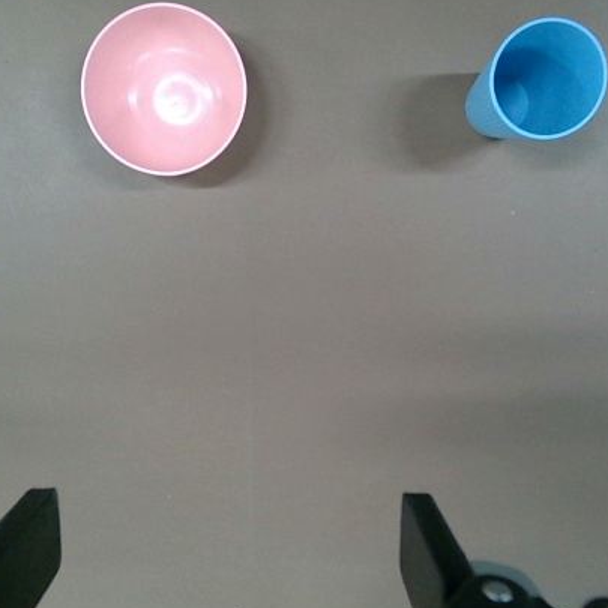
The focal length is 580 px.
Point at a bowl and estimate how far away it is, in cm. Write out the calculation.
Location: (165, 77)
Opposite edges: (164, 3), (164, 174)
Size in the image = 174 - 3 = 171 px
True size ~ 13.6 cm
Depth = focal length * true size / size in the image = 580 * 13.6 / 171 = 46.1 cm
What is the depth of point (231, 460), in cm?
56.4
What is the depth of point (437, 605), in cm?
11.4
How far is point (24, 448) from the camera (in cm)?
57.2
